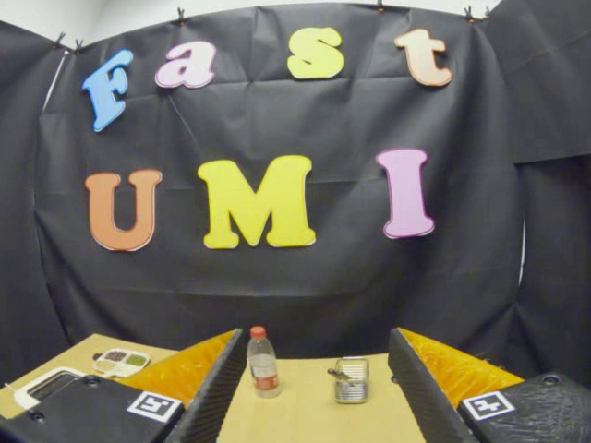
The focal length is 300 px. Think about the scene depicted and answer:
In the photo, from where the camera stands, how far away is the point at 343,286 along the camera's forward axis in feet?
2.97

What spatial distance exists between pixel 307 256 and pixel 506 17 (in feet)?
4.08

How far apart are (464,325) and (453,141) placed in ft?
2.40

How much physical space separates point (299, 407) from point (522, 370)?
2.597 feet

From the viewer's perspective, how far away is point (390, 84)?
84.9 cm

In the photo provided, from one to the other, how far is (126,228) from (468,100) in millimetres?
1299

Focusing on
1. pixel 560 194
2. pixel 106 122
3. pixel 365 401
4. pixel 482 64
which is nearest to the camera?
pixel 365 401

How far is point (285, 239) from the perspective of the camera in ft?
3.02

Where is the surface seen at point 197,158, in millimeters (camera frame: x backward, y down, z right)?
(-913, -231, -323)

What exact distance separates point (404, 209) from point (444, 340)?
1.874ft

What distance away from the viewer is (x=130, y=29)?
2.968 ft

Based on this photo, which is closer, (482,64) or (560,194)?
(560,194)

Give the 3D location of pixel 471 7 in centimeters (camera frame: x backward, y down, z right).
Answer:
(-76.9, -106.1, 73.9)

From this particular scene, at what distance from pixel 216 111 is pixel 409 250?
0.81 meters

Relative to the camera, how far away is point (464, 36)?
0.79 metres

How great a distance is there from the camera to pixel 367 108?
0.87m

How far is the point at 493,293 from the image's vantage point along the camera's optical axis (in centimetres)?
82.7

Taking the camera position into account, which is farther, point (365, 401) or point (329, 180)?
point (329, 180)

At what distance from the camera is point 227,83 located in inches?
35.06

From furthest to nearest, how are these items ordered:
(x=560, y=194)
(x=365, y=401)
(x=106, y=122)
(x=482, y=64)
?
(x=106, y=122)
(x=482, y=64)
(x=560, y=194)
(x=365, y=401)

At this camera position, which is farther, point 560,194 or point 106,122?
point 106,122

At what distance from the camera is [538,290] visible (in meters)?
0.69

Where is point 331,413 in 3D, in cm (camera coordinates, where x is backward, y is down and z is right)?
(-51.9, 49.1, 6.4)
